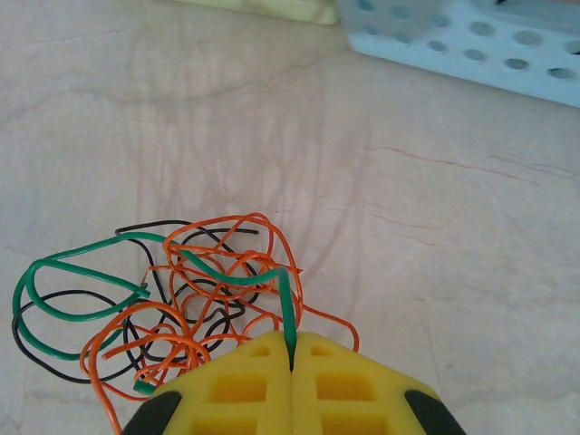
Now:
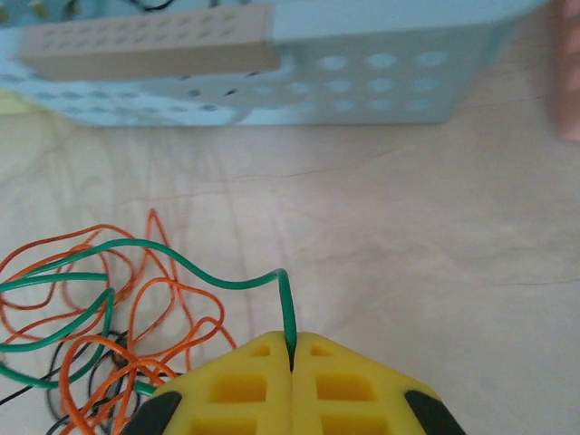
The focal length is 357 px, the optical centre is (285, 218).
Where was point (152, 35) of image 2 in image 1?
out of view
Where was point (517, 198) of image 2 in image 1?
out of view
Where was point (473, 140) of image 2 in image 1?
out of view
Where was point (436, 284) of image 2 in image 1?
out of view
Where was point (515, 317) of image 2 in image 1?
out of view
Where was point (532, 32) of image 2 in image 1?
out of view
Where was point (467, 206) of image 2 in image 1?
out of view
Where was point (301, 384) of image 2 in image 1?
on the gripper
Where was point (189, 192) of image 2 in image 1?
[464, 162]
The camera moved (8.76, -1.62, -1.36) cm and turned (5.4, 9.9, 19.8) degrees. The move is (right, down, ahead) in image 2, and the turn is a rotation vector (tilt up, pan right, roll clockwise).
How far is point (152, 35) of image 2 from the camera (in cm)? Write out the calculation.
In image 1: out of view, so can't triangulate
Depth by eye ≈ 9.4 cm
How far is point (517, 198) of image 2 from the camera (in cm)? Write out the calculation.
In image 1: out of view, so can't triangulate
Depth by eye ≈ 14.1 cm
